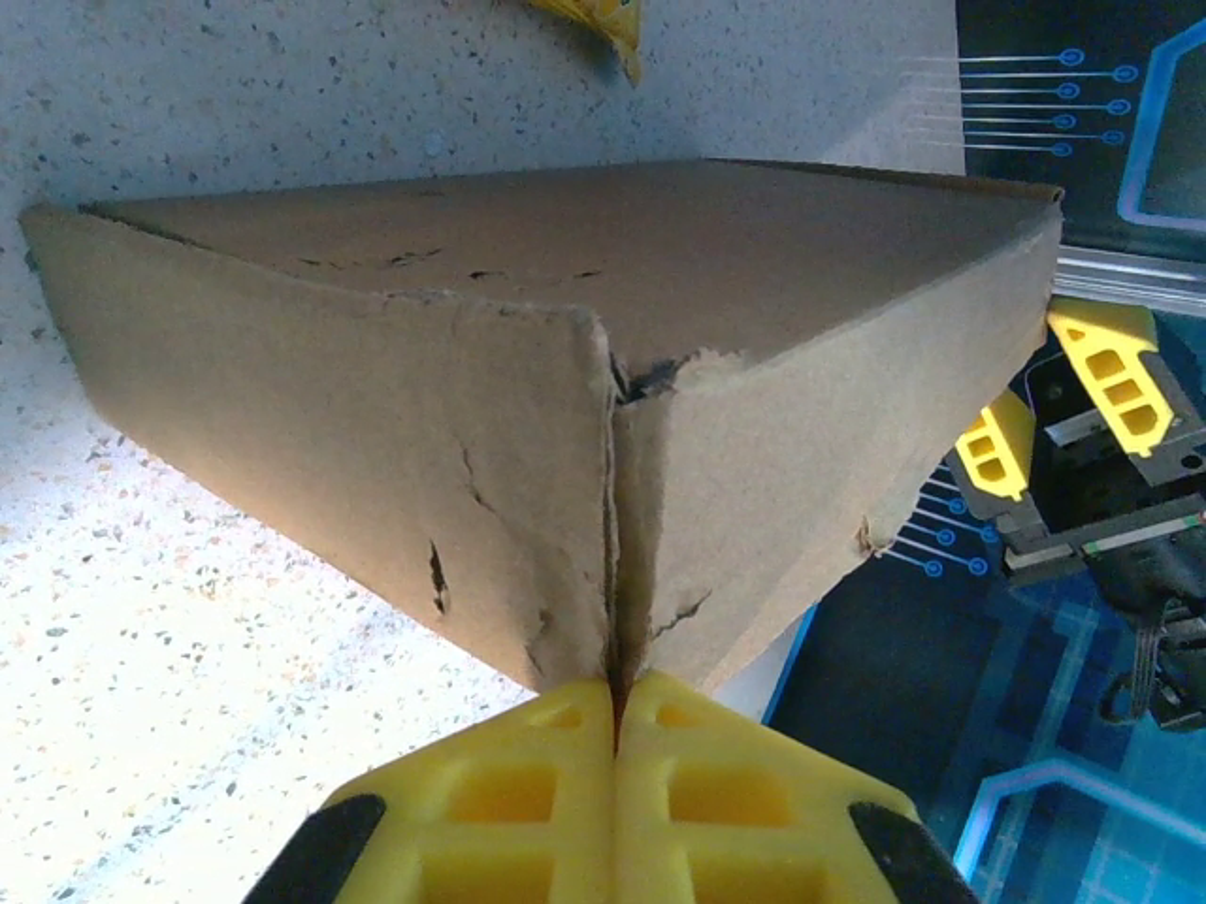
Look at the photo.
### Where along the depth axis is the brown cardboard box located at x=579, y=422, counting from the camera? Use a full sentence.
Relative to the camera, the brown cardboard box located at x=579, y=422 sits at a depth of 7.9 centimetres.

